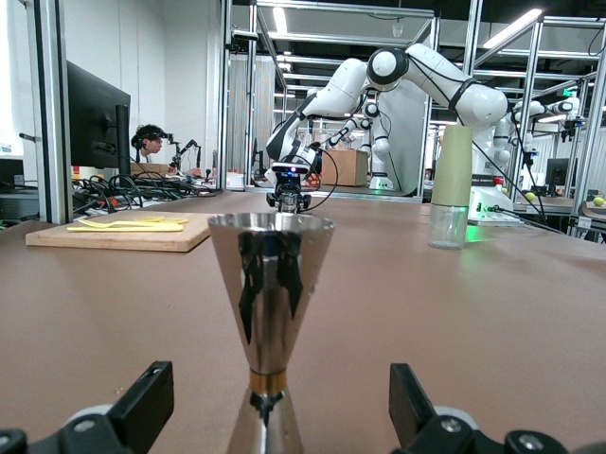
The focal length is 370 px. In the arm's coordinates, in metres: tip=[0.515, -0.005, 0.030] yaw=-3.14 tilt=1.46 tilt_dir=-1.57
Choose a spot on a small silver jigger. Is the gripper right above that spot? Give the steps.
Small silver jigger: pixel (270, 253)
Going straight down, the gripper lands at: (283, 369)
Error right in the image ≈ -0.004 m
Error up in the image ≈ -0.036 m (as if seen from straight overhead; perspective puts the point's pixel above the landing spot)
Image right, in the arm's axes = (cos(yaw), sin(yaw)) = (cos(-3.14), sin(-3.14)) = (-1.000, -0.002)
Image up, in the arm's axes = (-sin(yaw), cos(yaw)) = (0.002, -1.000)
Move = error right * image right + error up * image up = -0.004 * (-1.000, -0.002) + (-0.036) * (0.002, -1.000) = (0.004, 0.036) m
Goal = tip + move = (0.515, -0.005) + (0.004, 0.036) = (0.519, 0.031) m
Distance to move = sqrt(0.004^2 + 0.036^2) = 0.036 m
Lined up (within 0.02 m)? 0.036 >= 0.02, so no
